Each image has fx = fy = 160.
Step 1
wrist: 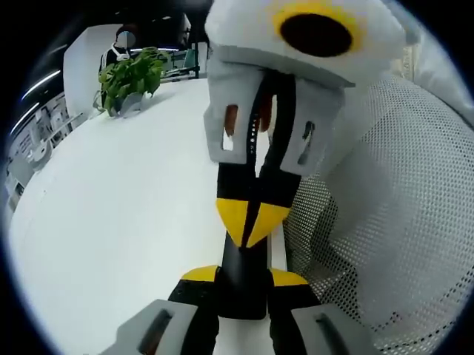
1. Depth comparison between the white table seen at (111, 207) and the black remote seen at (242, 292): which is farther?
the white table
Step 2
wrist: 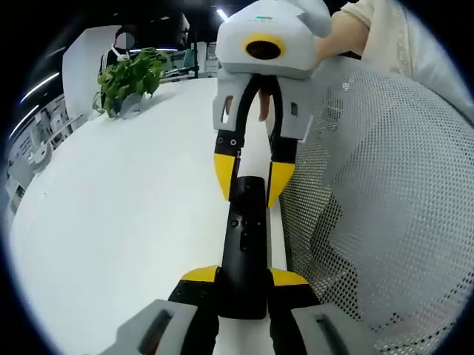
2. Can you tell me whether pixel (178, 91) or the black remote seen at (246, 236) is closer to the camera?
the black remote seen at (246, 236)
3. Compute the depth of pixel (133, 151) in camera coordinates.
about 25.6 cm
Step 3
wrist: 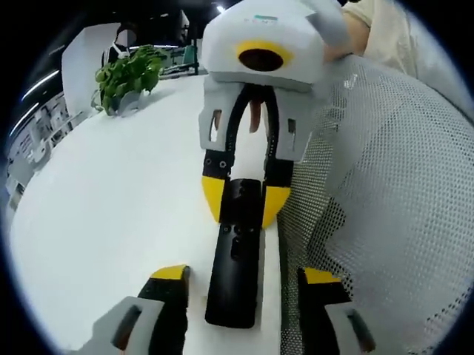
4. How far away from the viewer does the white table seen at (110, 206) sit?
about 16.0 cm
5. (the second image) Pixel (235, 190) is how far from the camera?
about 17.6 cm
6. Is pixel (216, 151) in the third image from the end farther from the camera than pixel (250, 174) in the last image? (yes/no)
no
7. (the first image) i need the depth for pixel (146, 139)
about 28.4 cm
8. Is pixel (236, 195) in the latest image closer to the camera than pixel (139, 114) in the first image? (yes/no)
yes
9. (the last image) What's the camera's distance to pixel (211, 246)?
about 14.3 cm
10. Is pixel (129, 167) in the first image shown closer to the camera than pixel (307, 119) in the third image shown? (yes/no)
no
